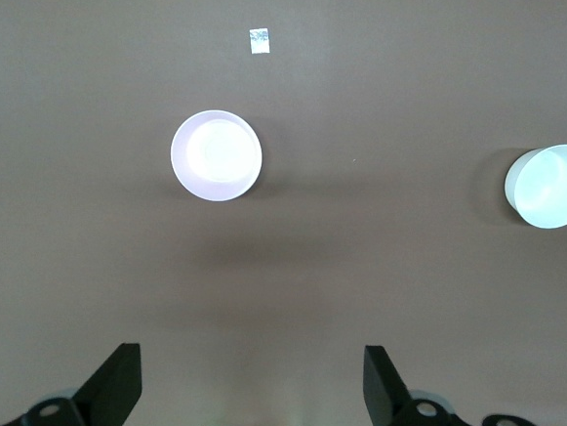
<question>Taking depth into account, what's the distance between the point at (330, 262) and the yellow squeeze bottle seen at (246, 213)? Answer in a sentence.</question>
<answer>I can't see the yellow squeeze bottle here.</answer>
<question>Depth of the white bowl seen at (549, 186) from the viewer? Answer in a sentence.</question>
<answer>The camera is separated from the white bowl seen at (549, 186) by 55.3 cm.</answer>
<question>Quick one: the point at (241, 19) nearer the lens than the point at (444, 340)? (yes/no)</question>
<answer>yes</answer>
